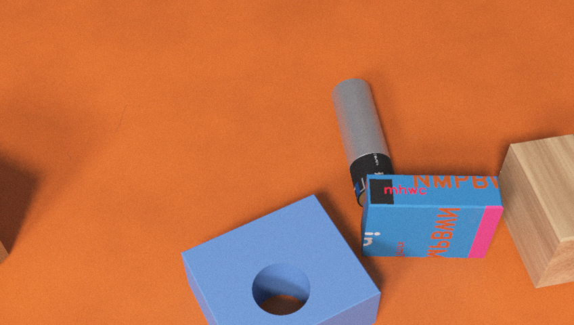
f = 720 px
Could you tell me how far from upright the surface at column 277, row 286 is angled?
approximately 0°

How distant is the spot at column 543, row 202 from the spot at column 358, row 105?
approximately 11 centimeters

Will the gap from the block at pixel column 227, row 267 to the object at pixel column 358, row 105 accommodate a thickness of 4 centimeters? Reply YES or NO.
NO

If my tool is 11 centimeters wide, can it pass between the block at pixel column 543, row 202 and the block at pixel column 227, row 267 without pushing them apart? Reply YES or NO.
NO

